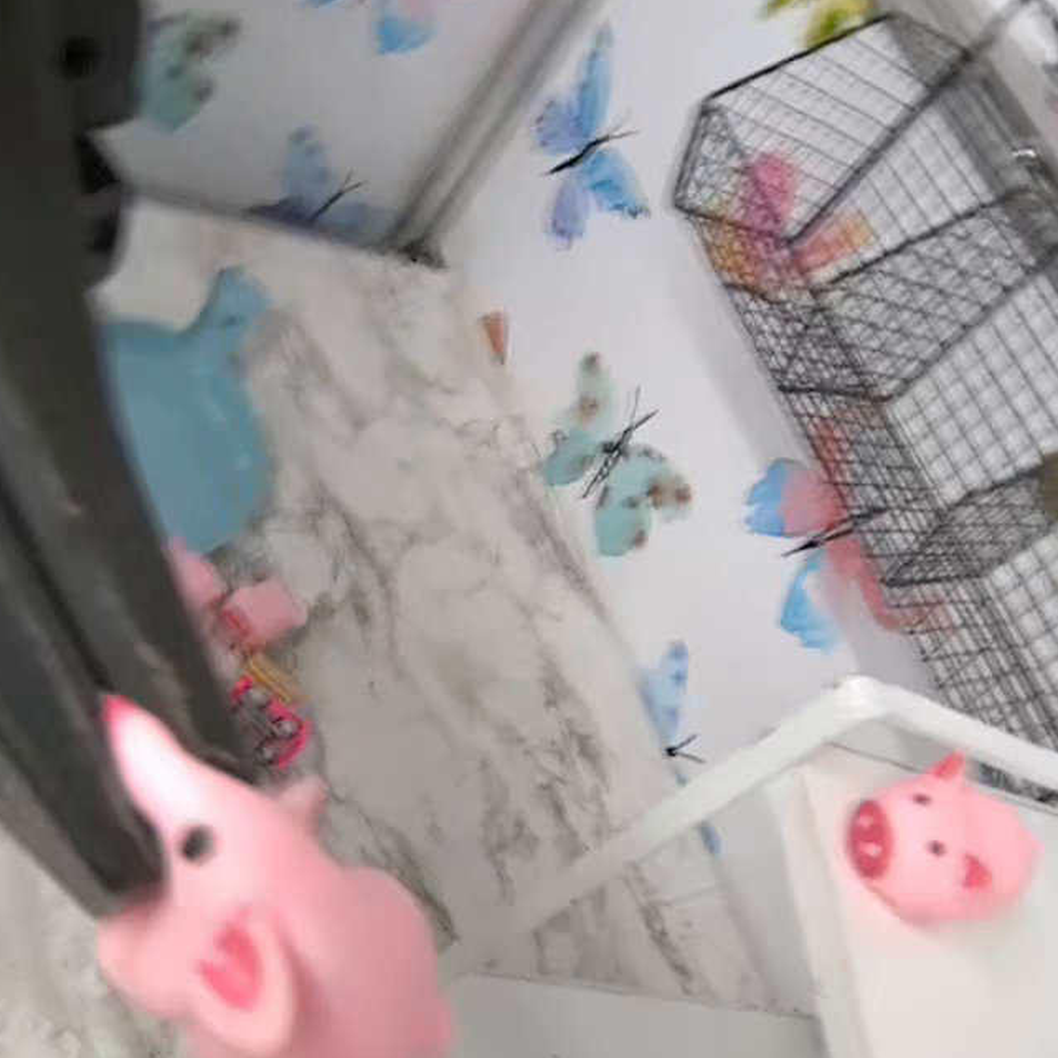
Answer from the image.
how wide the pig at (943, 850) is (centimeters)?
3.8
